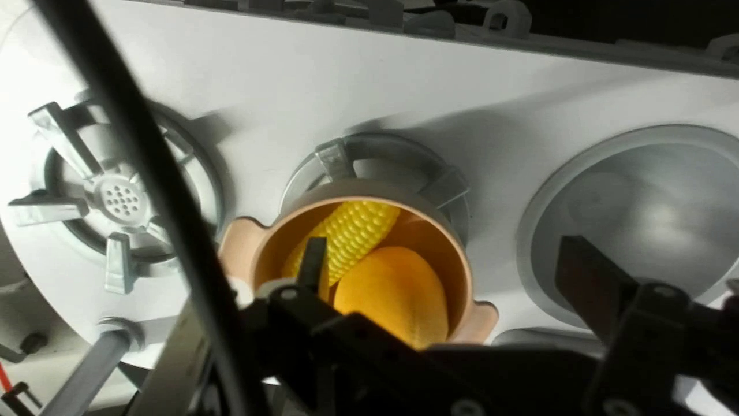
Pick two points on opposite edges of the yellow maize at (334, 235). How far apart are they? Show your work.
Physical size ≈ 3.0 cm
Edge pixels: (322, 221), (358, 261)
Size in pixels = √((358 - 322)² + (261 - 221)²) = 54 px
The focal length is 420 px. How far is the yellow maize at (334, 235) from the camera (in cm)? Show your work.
Distance from the camera = focal length · physical size / size in pixels = 420 · 3.0 / 54 = 23.3 cm
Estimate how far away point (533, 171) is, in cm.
27.4
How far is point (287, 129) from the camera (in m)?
0.268
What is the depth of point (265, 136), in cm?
27.1
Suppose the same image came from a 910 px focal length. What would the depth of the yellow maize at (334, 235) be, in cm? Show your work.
Distance from the camera = focal length · physical size / size in pixels = 910 · 3.0 / 54 = 50.6 cm
